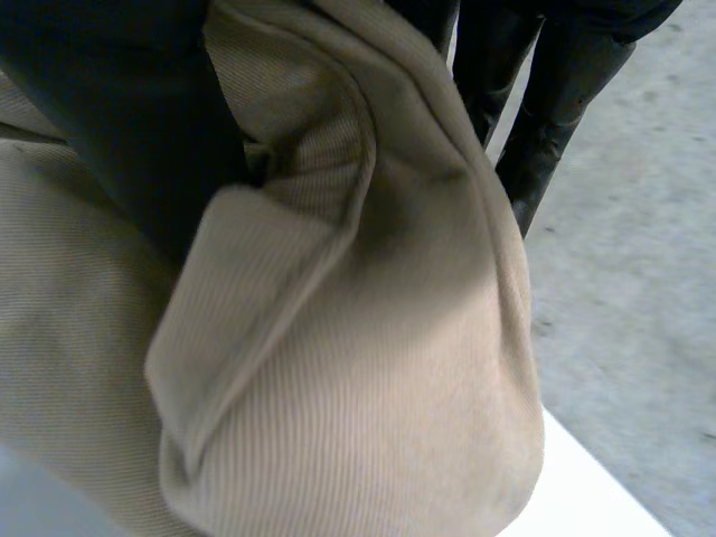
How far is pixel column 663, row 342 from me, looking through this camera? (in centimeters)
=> Depth: 49.7 cm.
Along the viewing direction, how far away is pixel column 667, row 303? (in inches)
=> It's 19.6 in away.
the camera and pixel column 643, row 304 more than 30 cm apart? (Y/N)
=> Y
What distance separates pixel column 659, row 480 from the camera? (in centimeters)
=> I'd say 49.6 cm.
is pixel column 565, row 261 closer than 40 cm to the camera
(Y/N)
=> N
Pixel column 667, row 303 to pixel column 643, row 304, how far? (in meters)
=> It's about 0.023 m.
